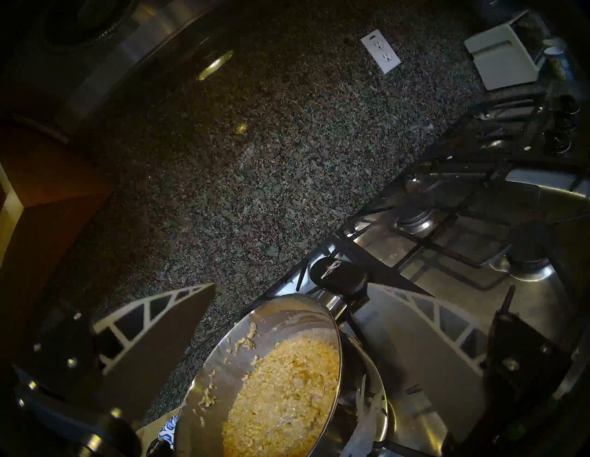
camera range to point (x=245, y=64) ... 19.0 in
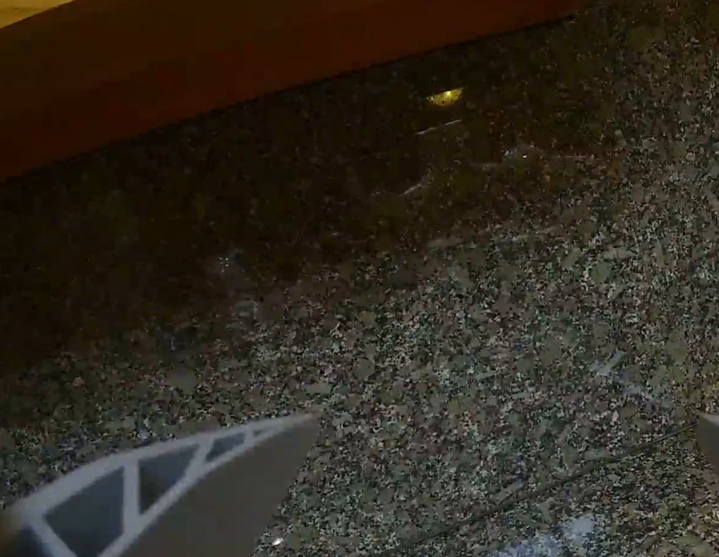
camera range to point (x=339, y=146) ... 21.5 in
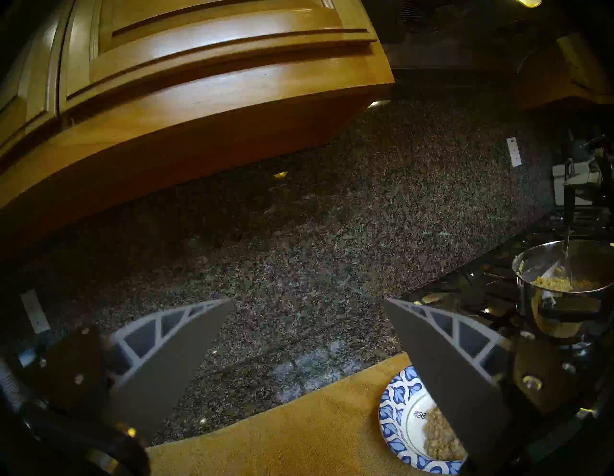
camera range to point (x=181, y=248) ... 19.9 in
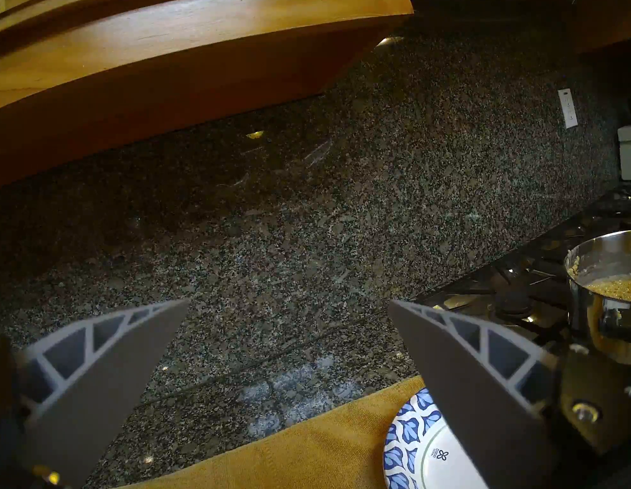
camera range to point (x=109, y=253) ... 18.7 in
